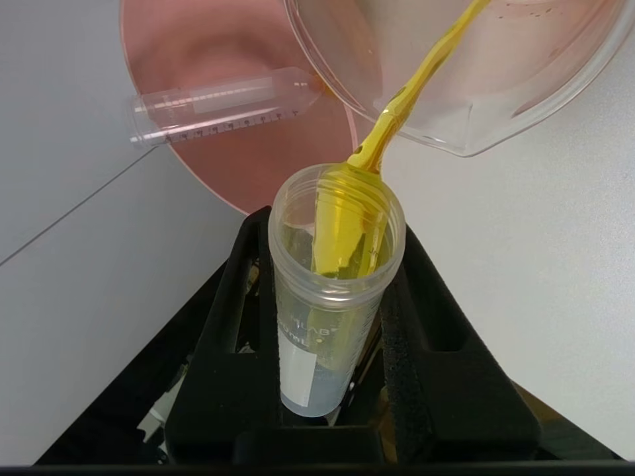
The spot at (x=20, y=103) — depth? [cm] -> 26.3 cm
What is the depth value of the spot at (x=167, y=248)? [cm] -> 57.9 cm
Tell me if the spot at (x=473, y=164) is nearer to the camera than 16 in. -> Yes
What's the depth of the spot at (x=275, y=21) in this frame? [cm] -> 23.9 cm
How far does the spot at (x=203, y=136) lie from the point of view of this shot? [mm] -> 276 mm
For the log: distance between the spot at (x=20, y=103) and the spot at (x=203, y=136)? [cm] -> 12.1 cm
